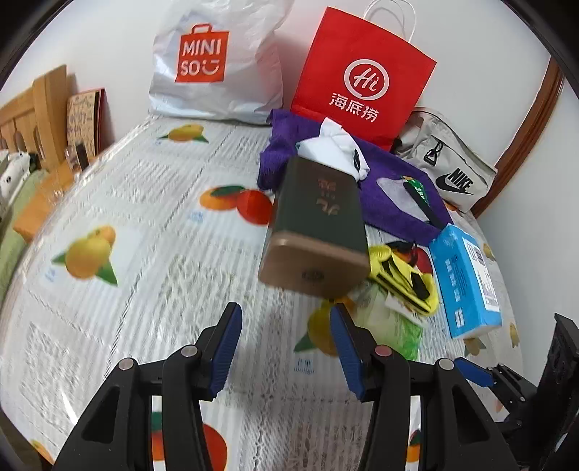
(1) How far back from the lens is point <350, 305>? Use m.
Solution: 0.205 m.
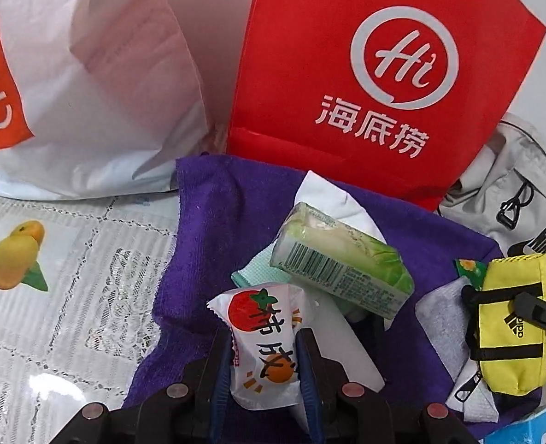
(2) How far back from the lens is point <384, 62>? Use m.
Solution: 0.169 m.
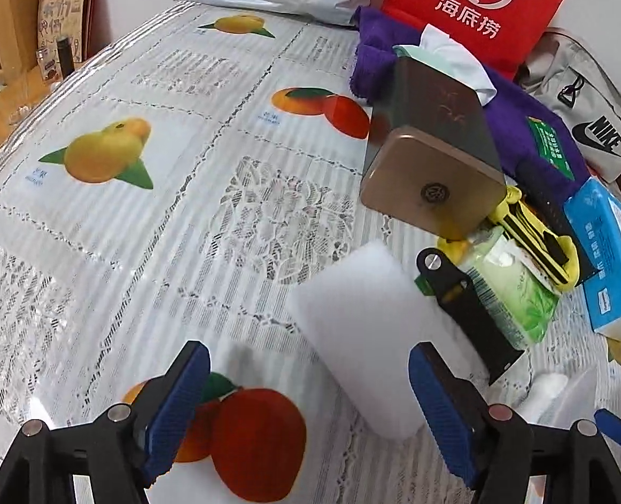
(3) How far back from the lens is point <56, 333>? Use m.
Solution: 0.119 m.
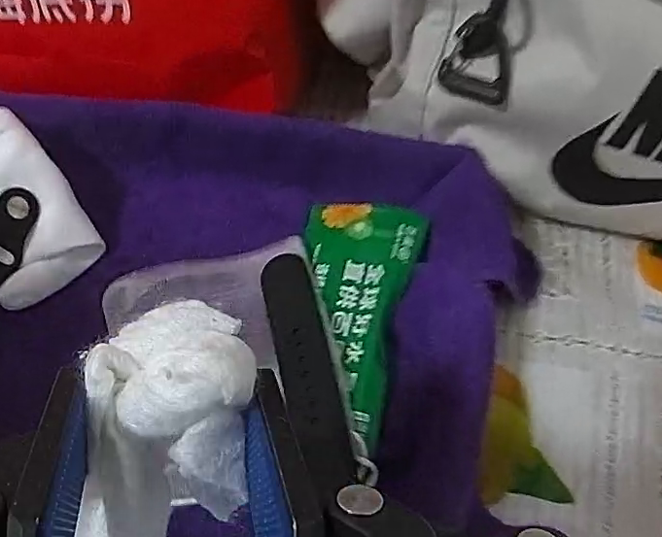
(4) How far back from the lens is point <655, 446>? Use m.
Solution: 0.224 m.
